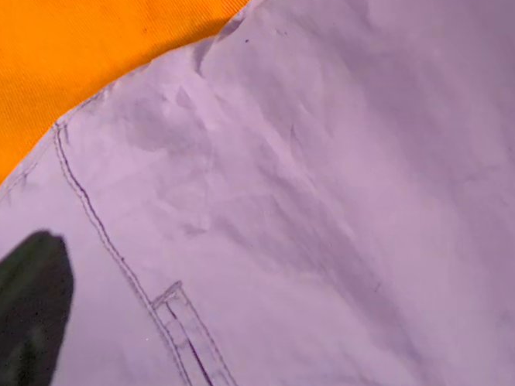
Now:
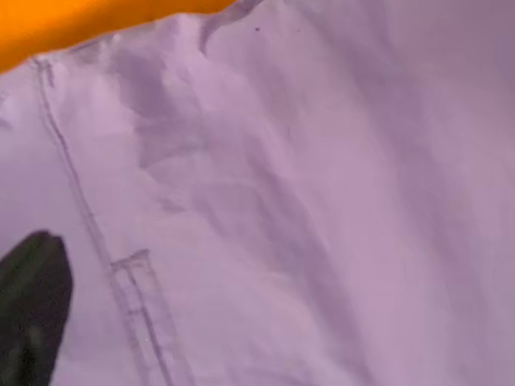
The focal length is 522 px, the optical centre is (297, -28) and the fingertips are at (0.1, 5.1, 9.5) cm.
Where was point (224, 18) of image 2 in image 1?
[215, 38]
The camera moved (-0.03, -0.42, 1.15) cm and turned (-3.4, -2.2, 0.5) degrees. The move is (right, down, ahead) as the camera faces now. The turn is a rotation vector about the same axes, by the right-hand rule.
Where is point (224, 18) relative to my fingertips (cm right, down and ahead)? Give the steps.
Match in image 1: (215, 38)
Lens distortion: small, but non-square pixels can throw off triangulation
Depth ≈ 21.4 cm
Right of the camera = (x - centre x) * depth / focal length = (224 - 297) * 21.4 / 522 = -3.0 cm
Down from the camera = (y - centre y) * depth / focal length = (18 - (-28)) * 21.4 / 522 = 1.9 cm
Offset = (right, down, depth) - fingertips = (-3.0, 1.9, 21.4) - (0.1, 5.1, 9.5) = (-3.1, -3.2, 11.9) cm
Between the fingers? no
